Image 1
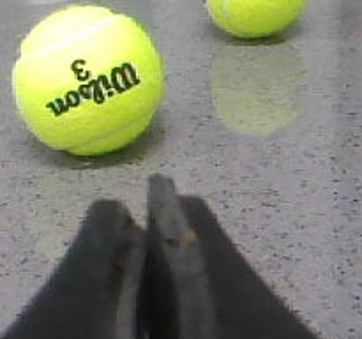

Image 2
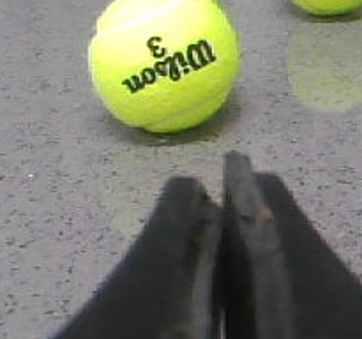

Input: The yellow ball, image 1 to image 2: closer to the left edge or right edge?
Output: right edge
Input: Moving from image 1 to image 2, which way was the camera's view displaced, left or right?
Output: left
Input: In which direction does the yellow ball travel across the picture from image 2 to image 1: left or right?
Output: left
